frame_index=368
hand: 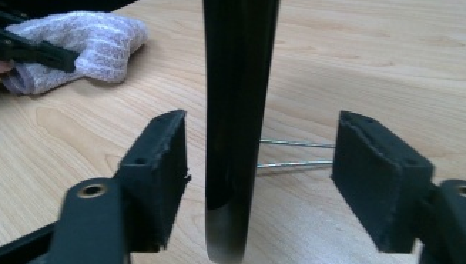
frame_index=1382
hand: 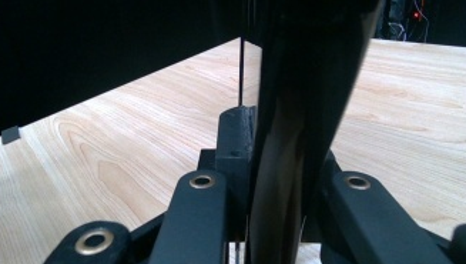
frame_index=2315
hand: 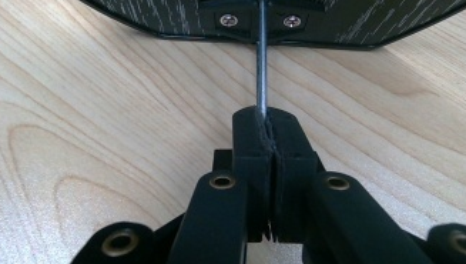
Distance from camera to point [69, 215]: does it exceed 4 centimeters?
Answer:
Yes.
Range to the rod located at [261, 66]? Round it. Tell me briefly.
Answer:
Looks like 10 centimeters.
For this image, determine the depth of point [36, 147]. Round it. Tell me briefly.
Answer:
11 centimeters, roughly.
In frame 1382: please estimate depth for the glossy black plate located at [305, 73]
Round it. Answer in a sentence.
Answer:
The glossy black plate located at [305, 73] sits about 5 centimeters away.
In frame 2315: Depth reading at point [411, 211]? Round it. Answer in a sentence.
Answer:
That's 11 centimeters.
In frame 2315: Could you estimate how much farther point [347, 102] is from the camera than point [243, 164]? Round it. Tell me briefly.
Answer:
Looks like 5 centimeters.
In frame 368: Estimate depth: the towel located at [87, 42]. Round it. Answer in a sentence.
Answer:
Its depth is about 32 centimeters.
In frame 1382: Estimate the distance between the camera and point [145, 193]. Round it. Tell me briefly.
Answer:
Approximately 27 centimeters.
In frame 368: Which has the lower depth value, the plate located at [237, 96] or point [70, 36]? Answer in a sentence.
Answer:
That would be the plate located at [237, 96].
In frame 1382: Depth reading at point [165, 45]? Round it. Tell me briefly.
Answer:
Roughly 124 centimeters from the viewpoint.
